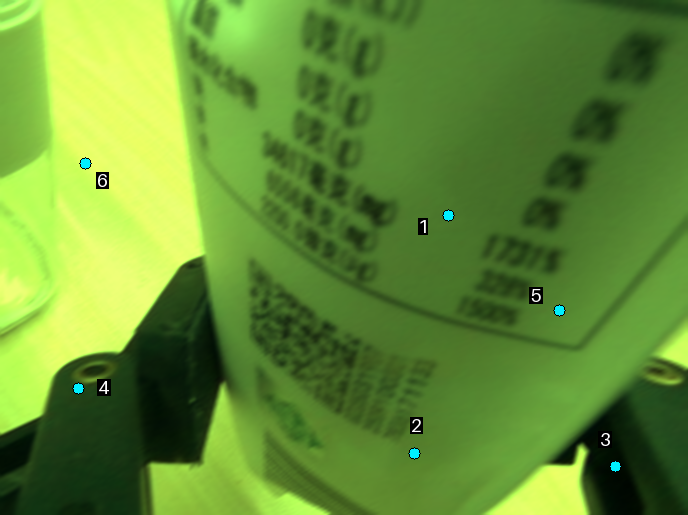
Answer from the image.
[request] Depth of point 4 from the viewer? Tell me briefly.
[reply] Maybe 6.2 cm.
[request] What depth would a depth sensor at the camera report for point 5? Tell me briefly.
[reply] It's about 4.6 cm away.
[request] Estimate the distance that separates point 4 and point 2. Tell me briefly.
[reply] Roughly 4.8 cm in a straight line.
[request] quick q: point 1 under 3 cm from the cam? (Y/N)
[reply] N
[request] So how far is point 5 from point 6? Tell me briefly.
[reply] I get 21.0 cm.
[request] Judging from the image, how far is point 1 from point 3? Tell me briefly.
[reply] Roughly 4.9 cm.
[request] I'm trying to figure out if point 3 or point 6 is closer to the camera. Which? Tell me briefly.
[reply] I'd say point 3.
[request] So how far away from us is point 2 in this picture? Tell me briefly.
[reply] About 6.7 cm.
